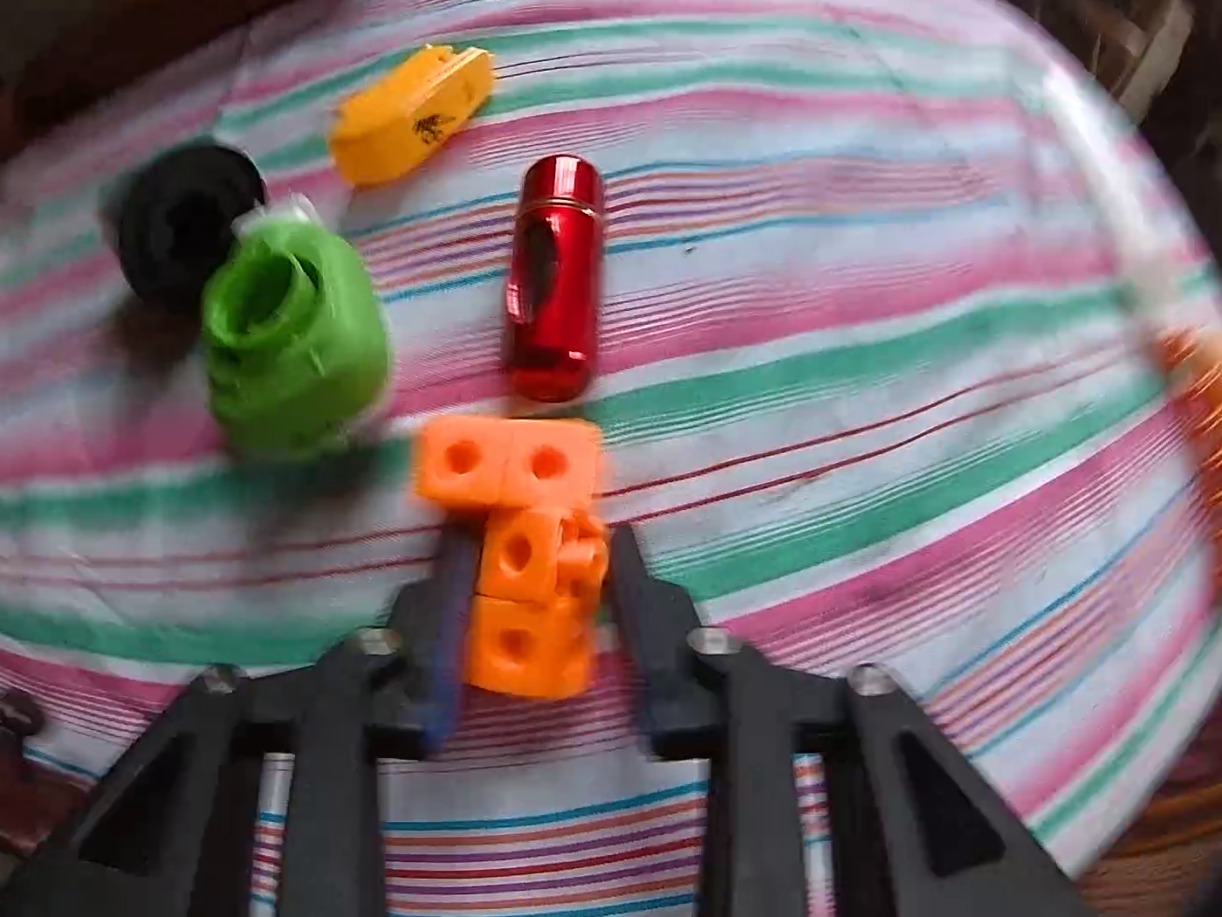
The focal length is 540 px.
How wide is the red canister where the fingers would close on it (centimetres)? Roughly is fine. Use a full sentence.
The width of the red canister is 2cm.

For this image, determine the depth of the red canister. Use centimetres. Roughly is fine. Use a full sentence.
The z-distance from the camera to the red canister is 13cm.

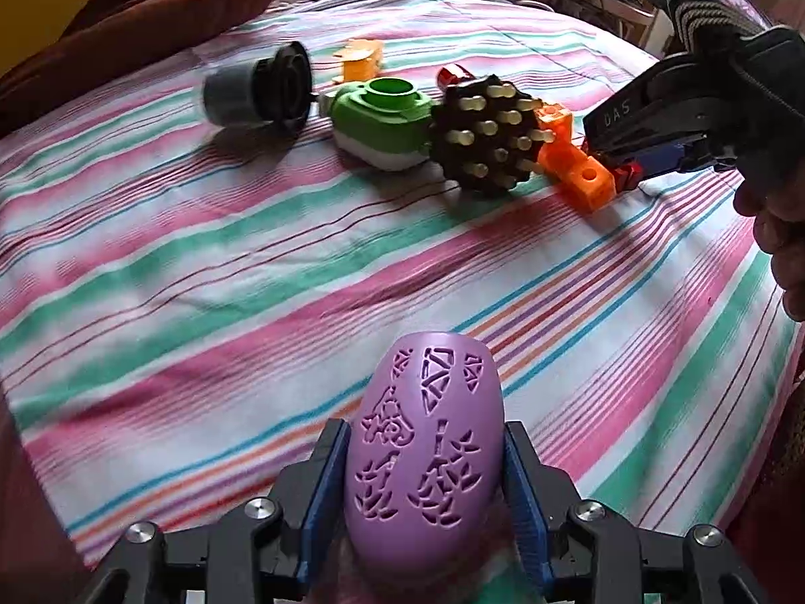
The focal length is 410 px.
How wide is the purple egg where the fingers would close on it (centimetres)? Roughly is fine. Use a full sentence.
The width of the purple egg is 4cm.

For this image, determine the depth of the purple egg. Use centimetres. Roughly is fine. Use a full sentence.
The z-distance from the camera to the purple egg is 10cm.

